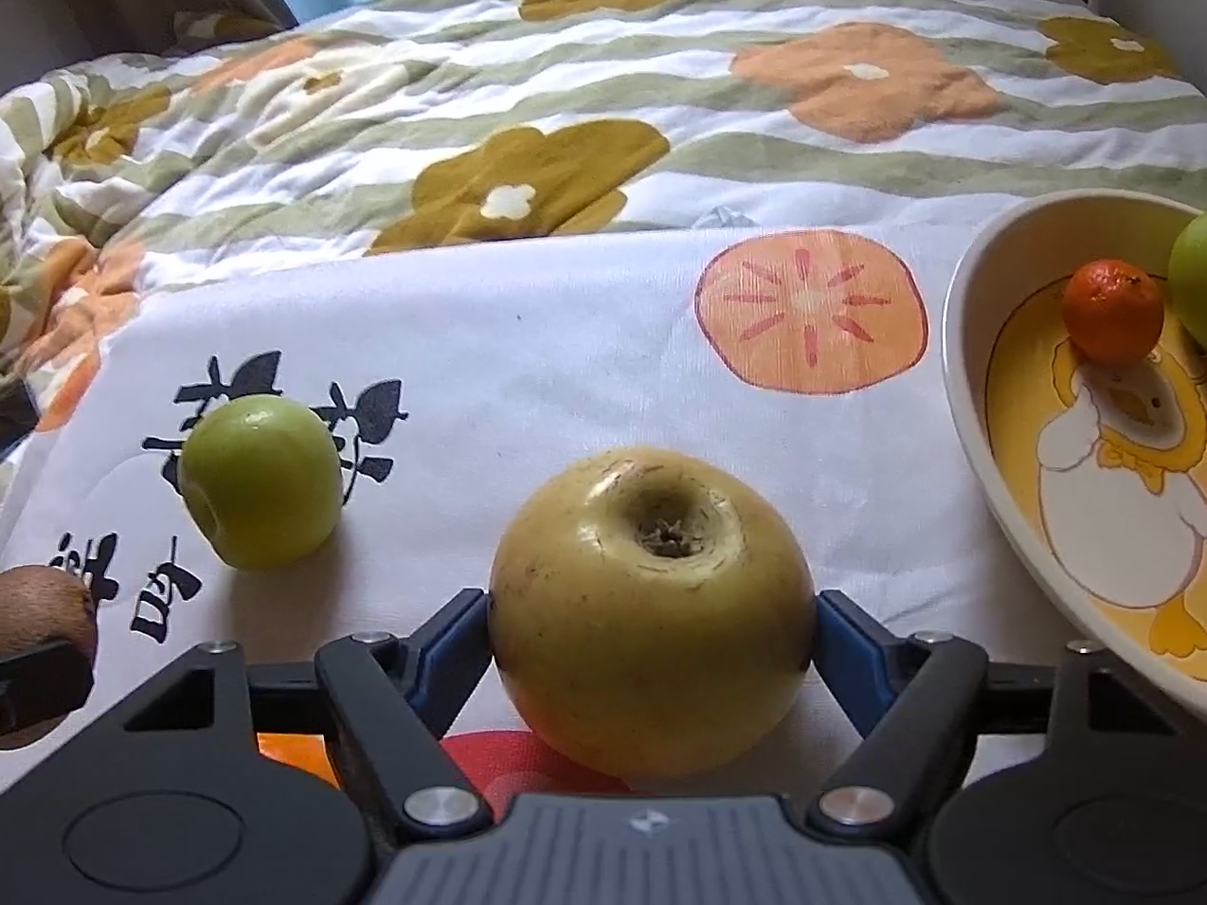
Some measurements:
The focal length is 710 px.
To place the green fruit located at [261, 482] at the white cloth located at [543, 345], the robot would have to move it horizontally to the right in the image.
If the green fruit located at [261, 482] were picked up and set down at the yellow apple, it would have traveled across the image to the right.
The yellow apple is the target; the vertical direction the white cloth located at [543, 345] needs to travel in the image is down.
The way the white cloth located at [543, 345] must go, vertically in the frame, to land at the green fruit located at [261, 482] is down.
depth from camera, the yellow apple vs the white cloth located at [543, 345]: closer
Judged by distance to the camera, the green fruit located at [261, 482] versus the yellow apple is farther.
